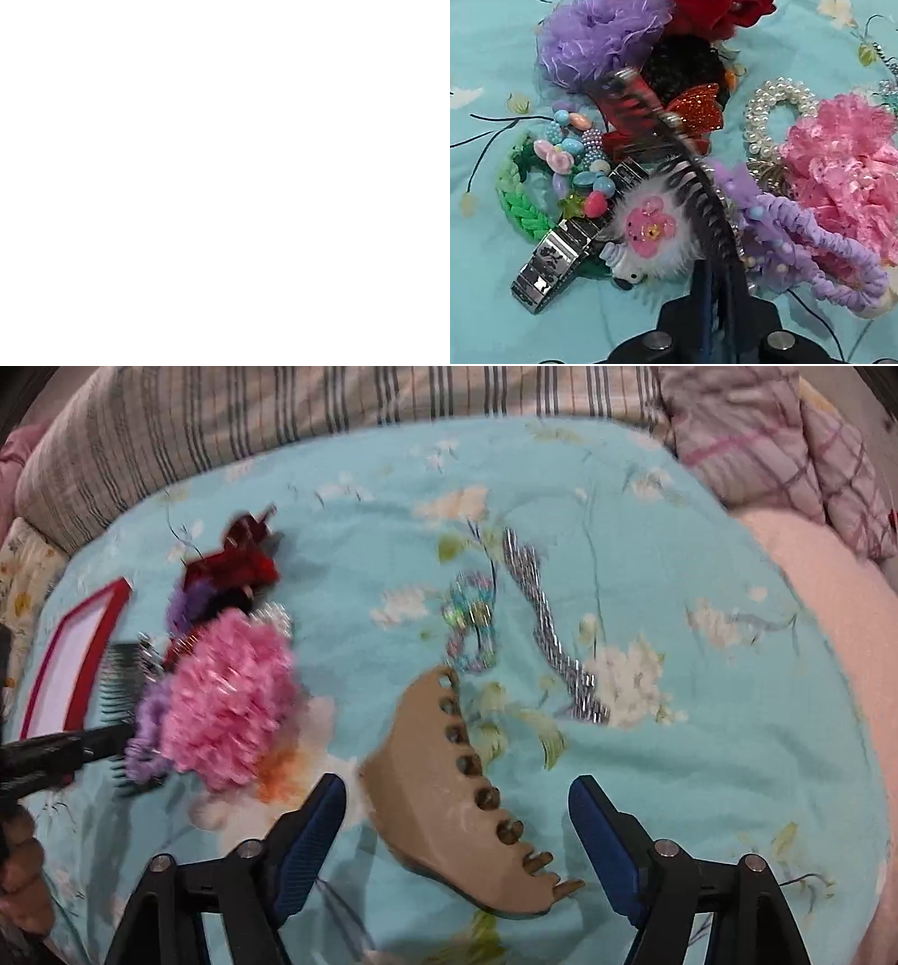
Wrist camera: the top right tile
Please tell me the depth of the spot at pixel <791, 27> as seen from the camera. 25.4cm
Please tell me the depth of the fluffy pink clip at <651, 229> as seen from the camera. 13.7cm
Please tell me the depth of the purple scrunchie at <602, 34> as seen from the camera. 16.8cm
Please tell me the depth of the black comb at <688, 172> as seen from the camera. 13.5cm
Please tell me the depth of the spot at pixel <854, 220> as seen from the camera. 14.0cm
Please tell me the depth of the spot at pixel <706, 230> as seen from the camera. 12.7cm
